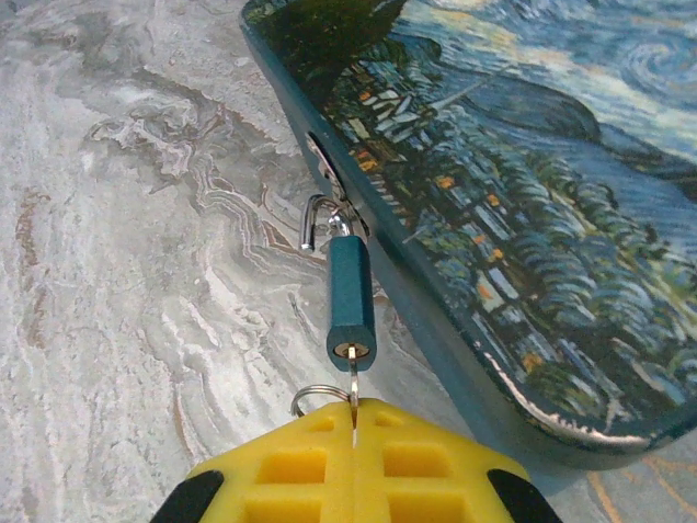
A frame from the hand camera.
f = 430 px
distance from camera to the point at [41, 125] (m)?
0.298 meters.
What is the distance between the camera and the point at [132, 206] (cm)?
22.3 centimeters.
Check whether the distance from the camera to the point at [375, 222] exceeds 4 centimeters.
Yes.
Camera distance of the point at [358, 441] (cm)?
7.3 centimeters.
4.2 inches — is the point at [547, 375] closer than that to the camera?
Yes.
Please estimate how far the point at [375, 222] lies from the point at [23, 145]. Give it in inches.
11.8 inches.
